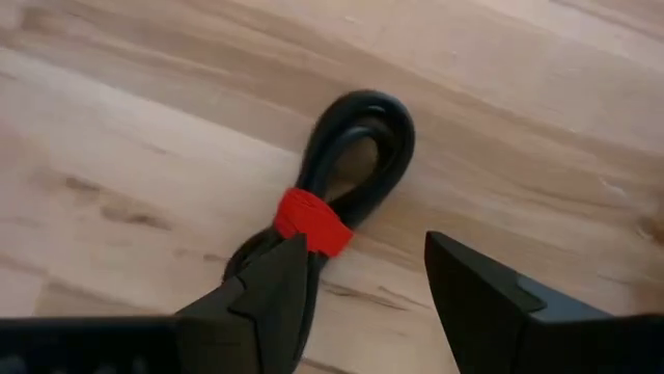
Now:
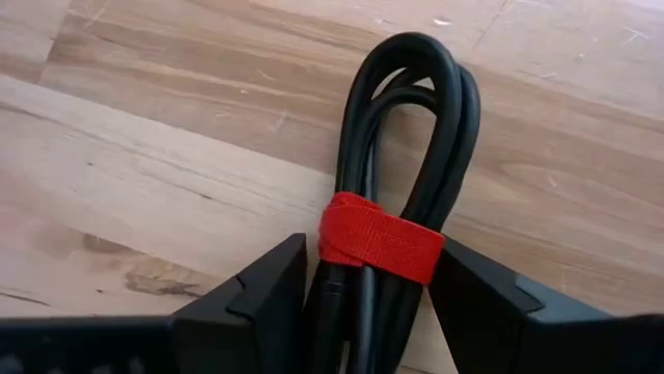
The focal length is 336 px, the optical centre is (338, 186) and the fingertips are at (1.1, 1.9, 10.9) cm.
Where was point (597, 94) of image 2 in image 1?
[463, 85]
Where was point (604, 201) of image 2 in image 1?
[457, 166]
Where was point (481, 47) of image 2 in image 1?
[380, 42]
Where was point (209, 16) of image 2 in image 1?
[161, 0]
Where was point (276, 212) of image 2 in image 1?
[221, 167]
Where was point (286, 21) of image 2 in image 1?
[225, 9]
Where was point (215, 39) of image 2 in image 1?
[165, 22]
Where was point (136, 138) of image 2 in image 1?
[103, 102]
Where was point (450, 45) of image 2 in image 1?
[357, 39]
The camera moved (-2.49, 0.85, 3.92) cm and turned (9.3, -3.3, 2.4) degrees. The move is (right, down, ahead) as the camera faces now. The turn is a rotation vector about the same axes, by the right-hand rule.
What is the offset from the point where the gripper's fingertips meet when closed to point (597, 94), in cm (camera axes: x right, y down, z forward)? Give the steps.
Match in image 1: (463, 85)
Lens distortion: small
Corrected for the turn = (463, 85) rotated by (-9.3, 3.3, -2.4) degrees = (477, 135)
Shift in x = 477 − 597 = -120 px
Pixels from centre = 477 − 338 = 139 px
Depth = (focal length × move right − pixels from centre × move ahead) ÷ shift = (336 × (-2.49) − 139 × 3.92) ÷ (-120) = (-836.64 − 544.88) ÷ (-120) = -1381.52 ÷ (-120) = 11.5 cm
Right of the camera = (x − centre x) × depth ÷ focal length = (597 − 338) × 11.5 ÷ 336 = 8.9 cm
Down from the camera = (y − centre y) × depth ÷ focal length = (94 − 186) × 11.5 ÷ 336 = -3.1 cm
From the fingertips = (right, down, depth) − fingertips = (8.9, -3.1, 11.5) − (1.1, 1.9, 10.9) = (7.8, -5.0, 0.6) cm
Would closing now pinch that exact spot? no
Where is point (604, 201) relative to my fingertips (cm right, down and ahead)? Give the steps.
Match in image 1: (457, 166)
Lens distortion: small
Corrected for the turn = (457, 166) rotated by (-9.3, 3.3, -2.4) degrees = (480, 215)
Shift in x = 480 − 604 = -124 px
Pixels from centre = 480 − 338 = 142 px
Depth = (focal length × move right − pixels from centre × move ahead) ÷ shift = (336 × (-2.49) − 142 × 3.92) ÷ (-124) = (-836.64 − 556.64) ÷ (-124) = -1393.28 ÷ (-124) = 11.2 cm
Right of the camera = (x − centre x) × depth ÷ focal length = (604 − 338) × 11.2 ÷ 336 = 8.9 cm
Down from the camera = (y − centre y) × depth ÷ focal length = (201 − 186) × 11.2 ÷ 336 = 0.5 cm
From the fingertips = (right, down, depth) − fingertips = (8.9, 0.5, 11.2) − (1.1, 1.9, 10.9) = (7.8, -1.4, 0.3) cm
Would closing now pinch that exact spot? no
